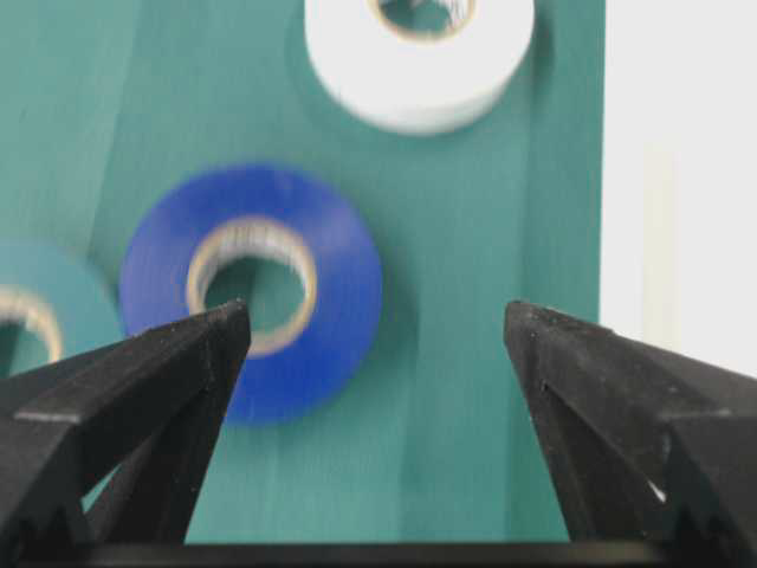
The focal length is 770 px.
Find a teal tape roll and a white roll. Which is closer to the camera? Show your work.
Teal tape roll: pixel (53, 295), depth ~ 21.7 cm
White roll: pixel (408, 82), depth ~ 24.4 cm
Depths: 21.7 < 24.4
Closer: teal tape roll
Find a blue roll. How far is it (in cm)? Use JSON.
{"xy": [227, 215], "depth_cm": 22.5}
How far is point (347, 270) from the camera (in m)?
0.225
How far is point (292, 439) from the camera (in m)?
0.230
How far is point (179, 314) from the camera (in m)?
0.215
